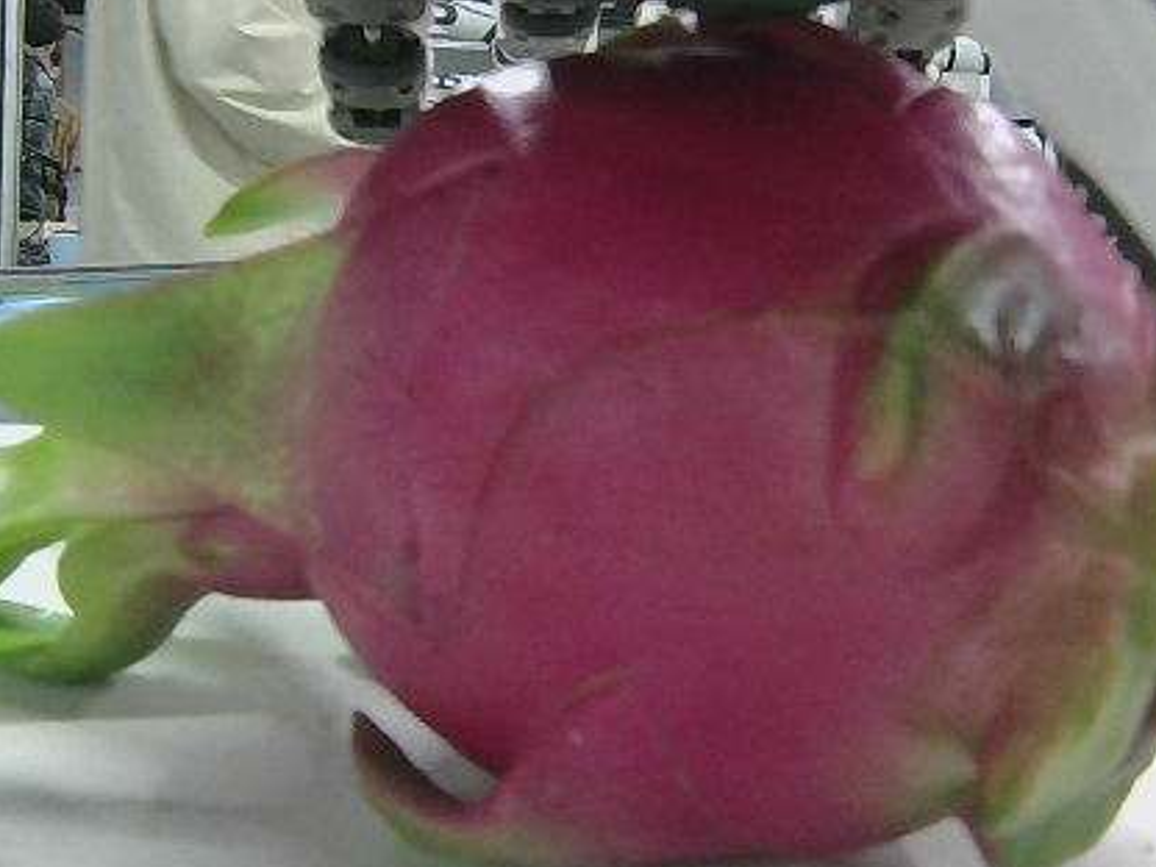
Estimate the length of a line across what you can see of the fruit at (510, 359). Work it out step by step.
Actual size ≈ 9.1 cm
Opposite edges: (499, 862), (517, 67)
Size in the image = √((517 − 499)² + (862 − 67)²) = 795 px
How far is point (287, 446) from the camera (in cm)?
13.3
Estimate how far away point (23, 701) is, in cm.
20.3
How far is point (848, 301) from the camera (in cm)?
11.6
